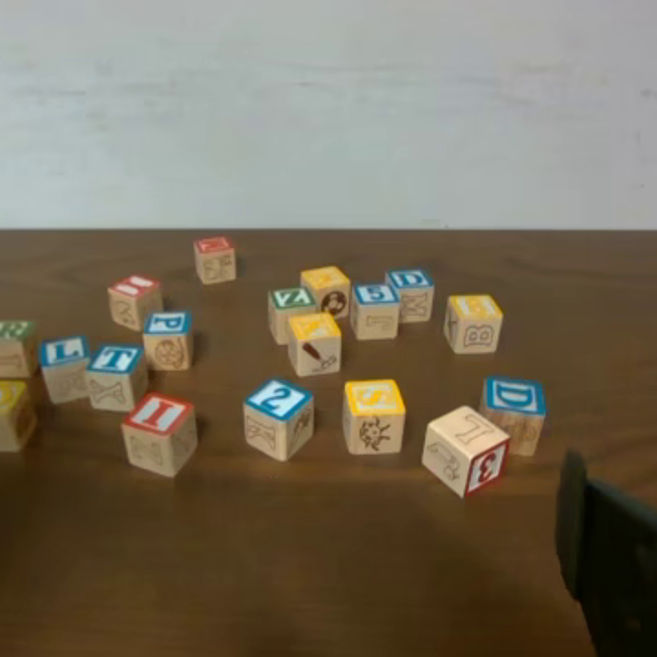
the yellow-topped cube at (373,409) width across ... 0.032 meters
